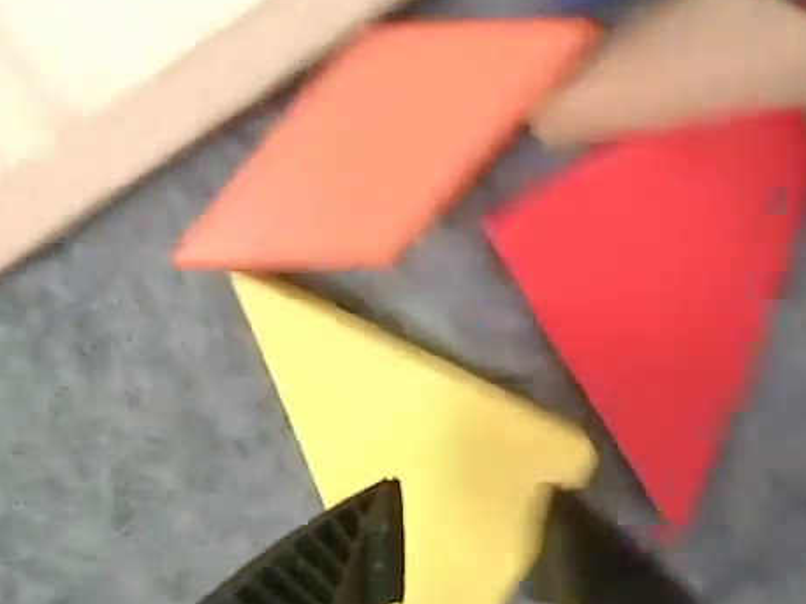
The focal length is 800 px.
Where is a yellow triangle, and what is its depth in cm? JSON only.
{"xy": [432, 427], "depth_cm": 13.6}
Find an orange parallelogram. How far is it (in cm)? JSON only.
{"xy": [388, 138], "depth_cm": 12.3}
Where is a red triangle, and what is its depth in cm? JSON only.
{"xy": [676, 277], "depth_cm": 13.2}
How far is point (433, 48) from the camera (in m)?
0.119
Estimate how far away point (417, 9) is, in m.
0.122
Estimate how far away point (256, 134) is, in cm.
12.7
